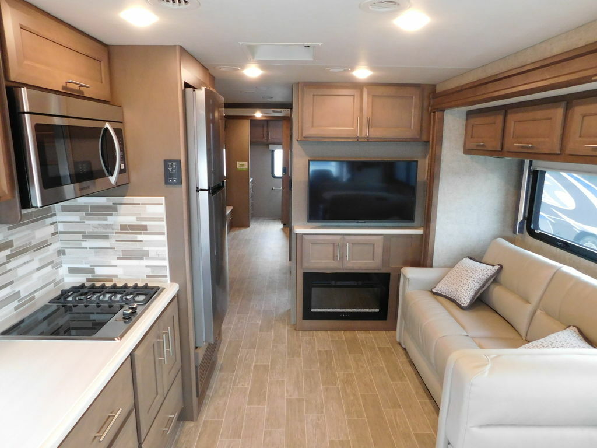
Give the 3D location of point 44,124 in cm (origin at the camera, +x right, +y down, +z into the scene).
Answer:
(-91, -36, 141)

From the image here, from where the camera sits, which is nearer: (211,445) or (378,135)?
(211,445)

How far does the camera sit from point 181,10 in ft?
5.08

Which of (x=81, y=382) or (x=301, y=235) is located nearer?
(x=81, y=382)

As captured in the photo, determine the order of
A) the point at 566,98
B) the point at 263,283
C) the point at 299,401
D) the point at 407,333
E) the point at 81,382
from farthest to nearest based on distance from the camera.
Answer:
1. the point at 263,283
2. the point at 407,333
3. the point at 299,401
4. the point at 566,98
5. the point at 81,382

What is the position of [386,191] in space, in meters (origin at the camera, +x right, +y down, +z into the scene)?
(0.78, -0.29, 3.51)

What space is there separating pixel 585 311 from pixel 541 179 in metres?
1.42

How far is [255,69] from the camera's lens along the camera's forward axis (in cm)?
276

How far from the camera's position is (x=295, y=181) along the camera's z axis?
3627 millimetres

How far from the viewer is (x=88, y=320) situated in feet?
6.05

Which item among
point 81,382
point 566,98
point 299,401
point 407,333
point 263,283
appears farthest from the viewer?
point 263,283

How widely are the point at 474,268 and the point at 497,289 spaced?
225mm

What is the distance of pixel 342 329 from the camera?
12.2 ft

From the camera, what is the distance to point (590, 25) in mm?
1648

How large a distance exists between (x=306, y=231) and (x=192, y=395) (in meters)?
1.61

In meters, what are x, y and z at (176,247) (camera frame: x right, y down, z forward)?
(-0.71, 0.14, 2.30)

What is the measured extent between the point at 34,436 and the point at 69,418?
0.31ft

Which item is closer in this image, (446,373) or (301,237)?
(446,373)

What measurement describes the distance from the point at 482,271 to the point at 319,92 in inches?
76.3

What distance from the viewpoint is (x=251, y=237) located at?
287 inches

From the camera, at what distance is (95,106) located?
181 cm

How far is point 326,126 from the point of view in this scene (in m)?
3.35

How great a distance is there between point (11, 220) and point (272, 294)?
3.43m
